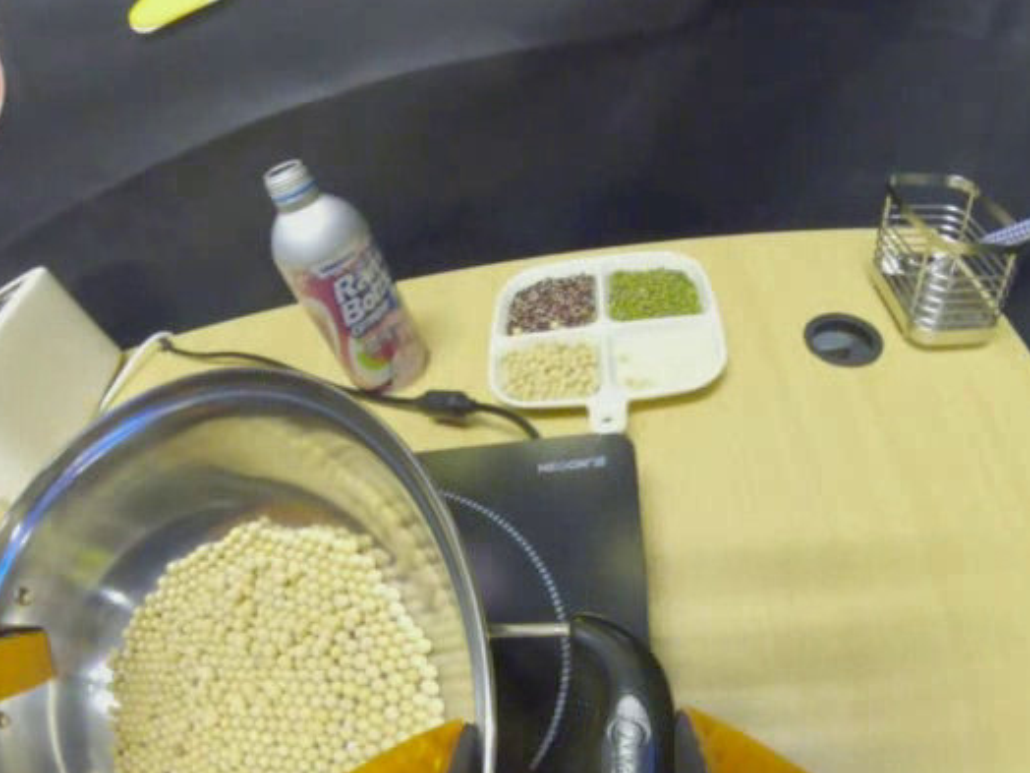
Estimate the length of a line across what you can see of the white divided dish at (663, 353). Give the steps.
True size: about 15.7 cm
Opposite edges: (491, 358), (723, 329)
Size in pixels = sqrt((723 - 491)^2 + (358 - 329)^2) = 234 px
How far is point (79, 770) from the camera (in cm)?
19.8
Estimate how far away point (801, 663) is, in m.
0.266
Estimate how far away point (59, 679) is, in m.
0.219
